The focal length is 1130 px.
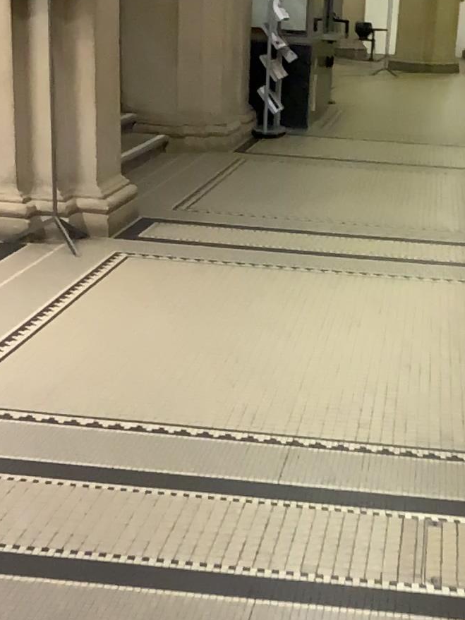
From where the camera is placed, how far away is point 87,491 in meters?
3.49

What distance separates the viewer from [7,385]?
4355mm

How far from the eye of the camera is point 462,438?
3965 millimetres

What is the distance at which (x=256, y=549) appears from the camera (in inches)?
124

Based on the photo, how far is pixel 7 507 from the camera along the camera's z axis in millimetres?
3370
